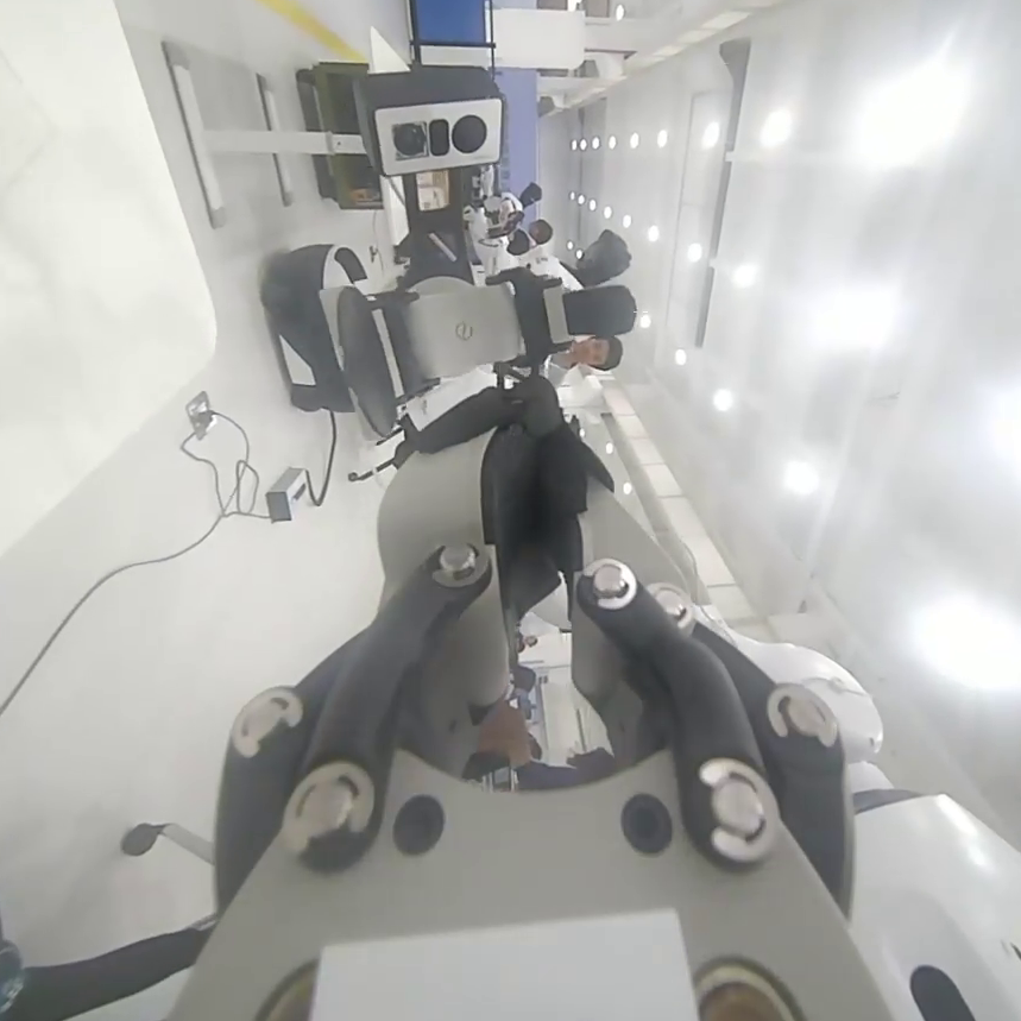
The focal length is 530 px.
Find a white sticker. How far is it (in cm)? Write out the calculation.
Position in the image: (594, 997)
Endpoints: (315, 994), (693, 994)
Size in pixels = 693 − 315 = 378 px
Physical size ≈ 3.3 cm
Distance from the camera = focal length × physical size ÷ size in pixels = 530 × 3.3 ÷ 378 = 4.6 cm
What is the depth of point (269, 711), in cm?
7.2
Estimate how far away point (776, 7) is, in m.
5.19
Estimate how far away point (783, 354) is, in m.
5.40
